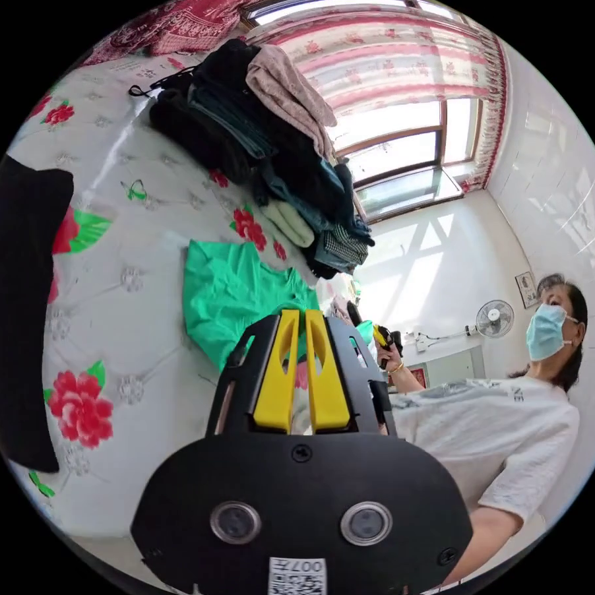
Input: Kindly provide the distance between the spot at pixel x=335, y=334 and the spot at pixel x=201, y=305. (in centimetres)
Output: 25.1 centimetres
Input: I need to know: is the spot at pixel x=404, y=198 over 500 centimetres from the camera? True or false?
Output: false
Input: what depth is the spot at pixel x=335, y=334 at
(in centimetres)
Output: 9.8 centimetres
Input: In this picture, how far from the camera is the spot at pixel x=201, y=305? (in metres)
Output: 0.277 metres
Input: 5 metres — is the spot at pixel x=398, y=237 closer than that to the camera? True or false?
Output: true
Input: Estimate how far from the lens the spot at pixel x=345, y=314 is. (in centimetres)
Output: 117.1 centimetres
